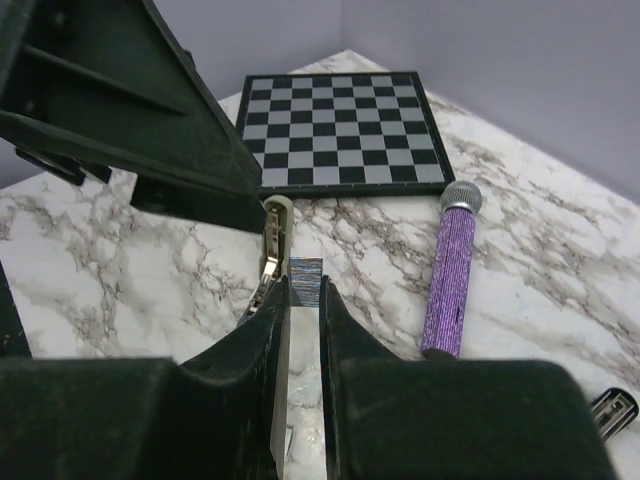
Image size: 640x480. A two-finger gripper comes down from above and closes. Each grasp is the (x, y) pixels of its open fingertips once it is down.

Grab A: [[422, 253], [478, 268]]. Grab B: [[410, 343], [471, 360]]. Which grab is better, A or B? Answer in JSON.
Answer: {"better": "A", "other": "off_balance"}

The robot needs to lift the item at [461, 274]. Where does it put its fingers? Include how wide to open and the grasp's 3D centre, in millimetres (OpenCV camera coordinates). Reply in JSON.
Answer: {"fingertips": [[423, 264], [475, 275]], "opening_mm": 60, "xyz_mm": [146, 32, 452]}

